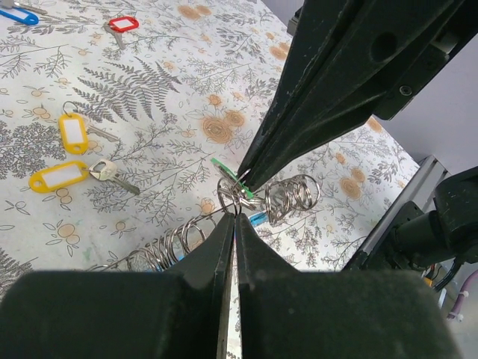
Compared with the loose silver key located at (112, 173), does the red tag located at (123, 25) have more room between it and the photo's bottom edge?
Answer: yes
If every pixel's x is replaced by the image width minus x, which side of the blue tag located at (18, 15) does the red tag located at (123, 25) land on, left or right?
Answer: left
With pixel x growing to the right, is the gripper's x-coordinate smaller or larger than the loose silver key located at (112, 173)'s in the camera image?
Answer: larger
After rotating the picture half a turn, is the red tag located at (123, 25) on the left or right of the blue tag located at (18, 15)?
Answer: left
